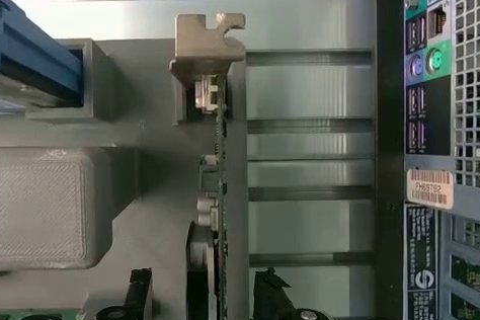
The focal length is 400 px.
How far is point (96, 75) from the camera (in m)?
0.197
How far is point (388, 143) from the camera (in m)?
0.217
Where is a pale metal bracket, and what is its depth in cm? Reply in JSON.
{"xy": [206, 36], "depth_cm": 10.9}
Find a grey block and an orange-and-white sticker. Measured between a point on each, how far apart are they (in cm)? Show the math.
Grey block: pixel (30, 207), depth ≈ 9.0 cm
Orange-and-white sticker: pixel (429, 187), depth ≈ 19.5 cm
Difference in the image plane ≈ 15.5 cm
Depth difference = 19.5 − 9.0 = 10.5 cm
Straight-line distance = √(difference in the image plane² + depth difference²) = √(15.5² + 10.5²) = 18.7 cm
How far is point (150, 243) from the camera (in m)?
0.231
